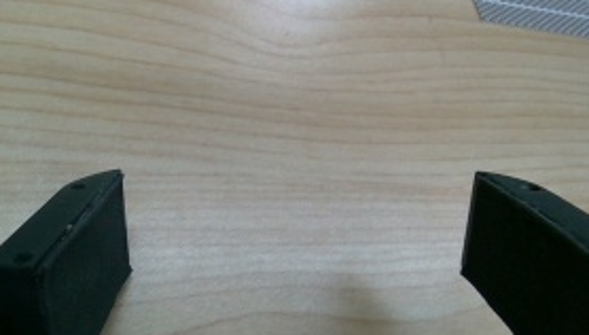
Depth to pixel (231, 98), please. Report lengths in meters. Around 0.13 m.
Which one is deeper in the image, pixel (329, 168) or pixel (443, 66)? That's pixel (443, 66).
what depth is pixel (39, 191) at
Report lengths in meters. Estimated at 0.10 m.
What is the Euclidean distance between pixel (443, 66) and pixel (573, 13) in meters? It's about 0.09 m.
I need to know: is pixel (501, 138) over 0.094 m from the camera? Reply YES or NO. YES.
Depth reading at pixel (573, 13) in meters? 0.21 m.
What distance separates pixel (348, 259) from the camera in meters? Approximately 0.12 m.
